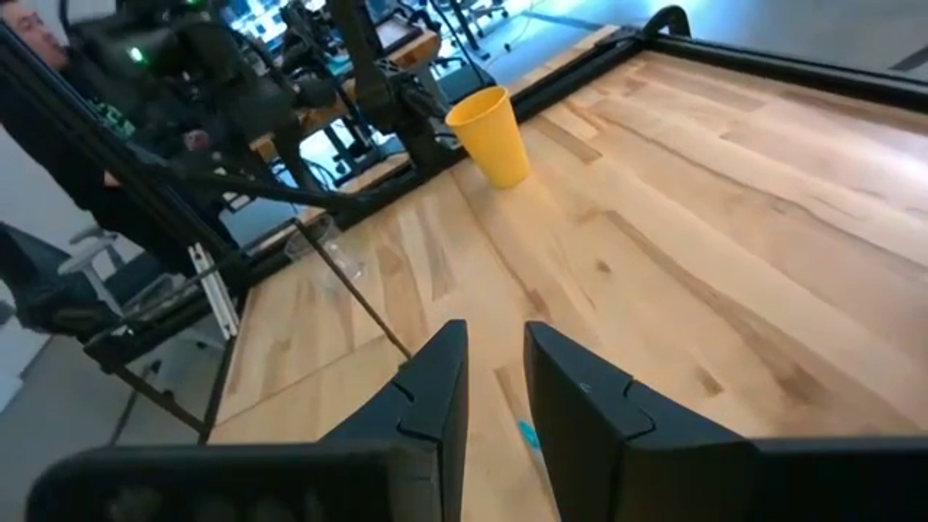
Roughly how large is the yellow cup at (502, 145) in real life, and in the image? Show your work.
Actual span ≈ 12.7 cm
Opposite edges: (469, 95), (524, 179)
Span in the image = √((524 - 469)² + (179 - 95)²) = 100 px
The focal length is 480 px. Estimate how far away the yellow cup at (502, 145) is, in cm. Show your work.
Depth = focal length × actual span / span in the image = 480 × 12.7 / 100 = 61.0 cm
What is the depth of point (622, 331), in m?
0.368
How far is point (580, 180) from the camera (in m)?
0.546
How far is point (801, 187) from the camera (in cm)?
38.7
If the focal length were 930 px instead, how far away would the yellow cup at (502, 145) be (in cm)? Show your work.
Depth = focal length × actual span / span in the image = 930 × 12.7 / 100 = 118.1 cm
